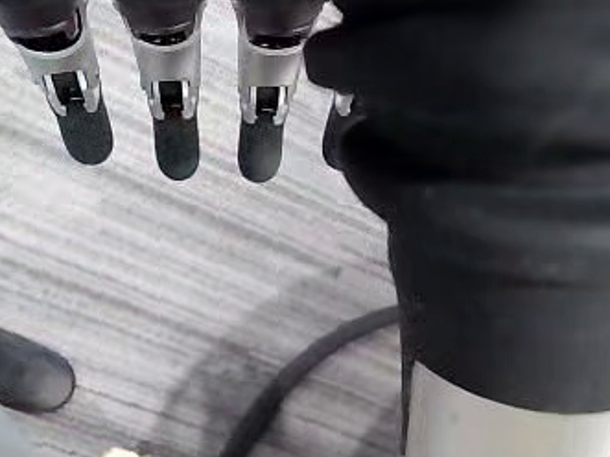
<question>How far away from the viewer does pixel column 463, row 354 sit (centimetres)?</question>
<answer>Around 7 centimetres.</answer>
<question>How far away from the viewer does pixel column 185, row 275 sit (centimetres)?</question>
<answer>Around 58 centimetres.</answer>
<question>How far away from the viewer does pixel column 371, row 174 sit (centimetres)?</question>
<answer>Around 7 centimetres.</answer>
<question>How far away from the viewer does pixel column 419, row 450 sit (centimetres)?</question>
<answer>Around 8 centimetres.</answer>
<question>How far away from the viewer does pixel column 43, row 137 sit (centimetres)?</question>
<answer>Around 57 centimetres.</answer>
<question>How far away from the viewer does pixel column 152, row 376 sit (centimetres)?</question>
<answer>Around 54 centimetres.</answer>
